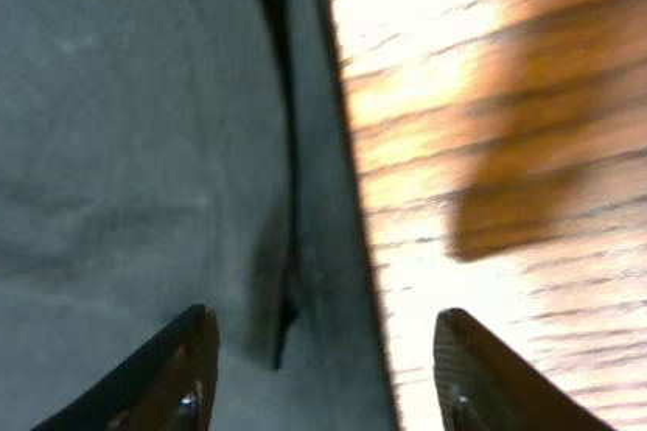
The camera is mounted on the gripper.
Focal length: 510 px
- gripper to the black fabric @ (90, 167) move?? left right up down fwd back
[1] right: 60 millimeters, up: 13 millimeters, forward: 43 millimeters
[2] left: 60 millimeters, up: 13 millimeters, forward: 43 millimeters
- 2
